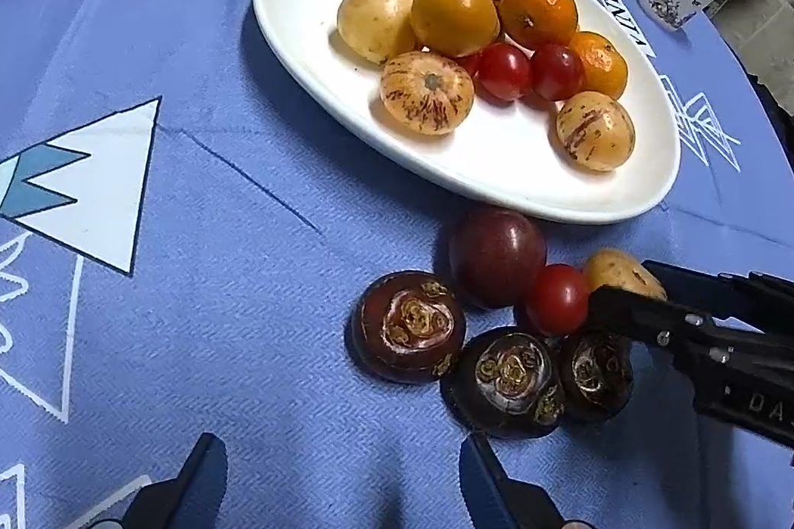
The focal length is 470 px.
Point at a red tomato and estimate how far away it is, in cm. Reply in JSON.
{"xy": [557, 298], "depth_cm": 17.1}
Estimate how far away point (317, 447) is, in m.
0.16
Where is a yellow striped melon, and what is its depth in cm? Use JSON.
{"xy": [618, 274], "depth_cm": 17.5}
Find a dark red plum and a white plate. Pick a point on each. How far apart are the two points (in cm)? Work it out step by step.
Dark red plum: at (497, 255), depth ~ 16.1 cm
White plate: at (311, 34), depth ~ 20.4 cm
Difference in the image plane ~ 14.2 cm
Depth difference = 20.4 - 16.1 = 4.3 cm
Distance = sqrt(difference in the image plane**2 + depth difference**2) = sqrt(14.2**2 + 4.3**2) = 14.8 cm
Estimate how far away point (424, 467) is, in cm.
16.9
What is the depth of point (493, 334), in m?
0.17
